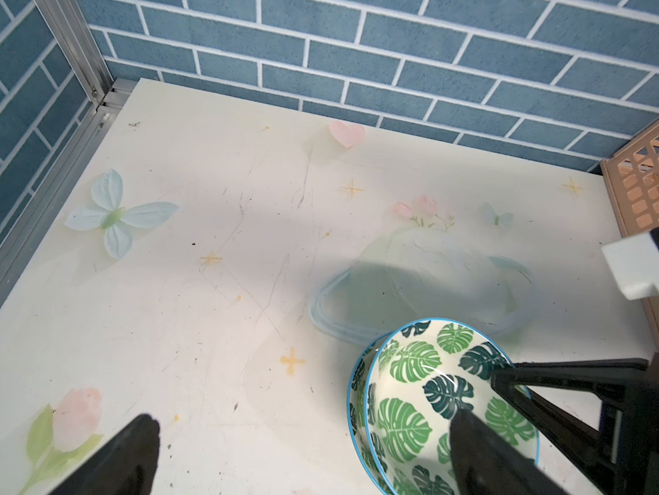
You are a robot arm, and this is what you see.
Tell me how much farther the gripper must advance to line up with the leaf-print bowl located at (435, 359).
11.2 cm
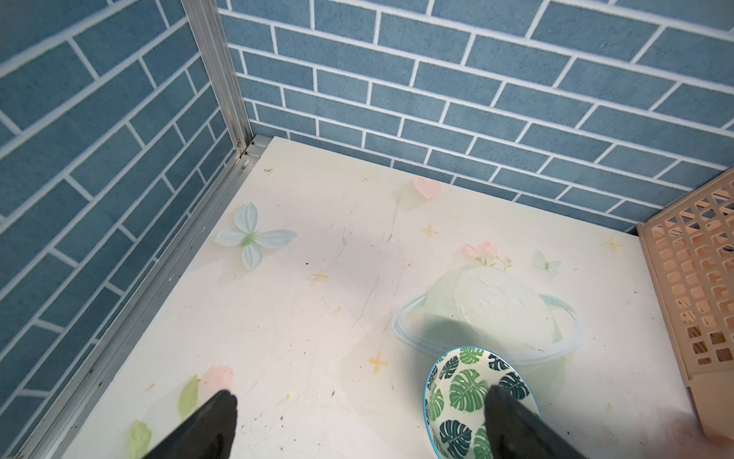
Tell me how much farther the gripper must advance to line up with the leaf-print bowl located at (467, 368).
13.7 cm
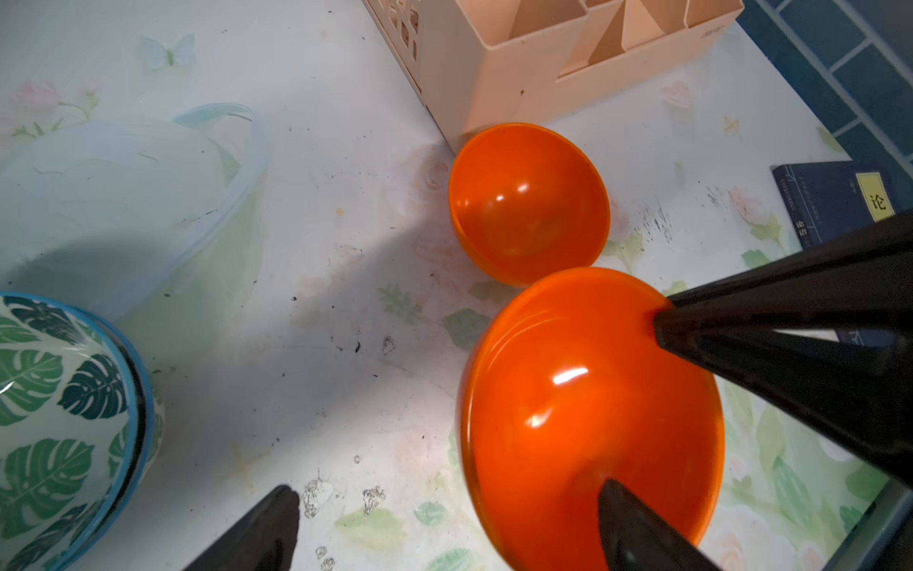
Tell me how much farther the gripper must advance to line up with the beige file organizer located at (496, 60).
16.4 cm
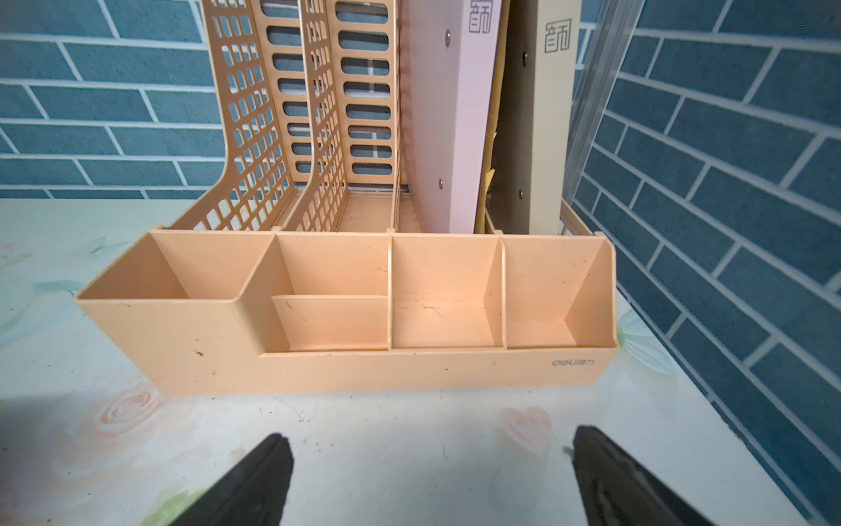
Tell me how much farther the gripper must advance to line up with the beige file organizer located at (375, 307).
12.2 cm
